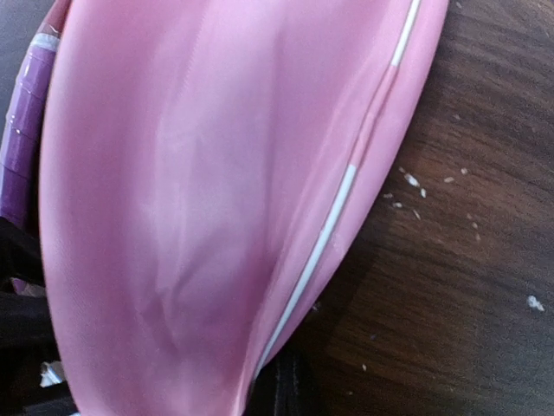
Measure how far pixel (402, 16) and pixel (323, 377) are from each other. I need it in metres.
It's about 0.123 metres.
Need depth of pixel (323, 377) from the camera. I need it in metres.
It's roughly 0.091 metres from the lens.
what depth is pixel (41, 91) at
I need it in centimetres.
I'd say 12.7 centimetres.
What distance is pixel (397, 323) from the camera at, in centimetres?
Looks like 8.3 centimetres.
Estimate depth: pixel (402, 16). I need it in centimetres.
Somewhere near 7.3 centimetres.
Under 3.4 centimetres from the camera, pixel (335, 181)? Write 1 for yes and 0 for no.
0
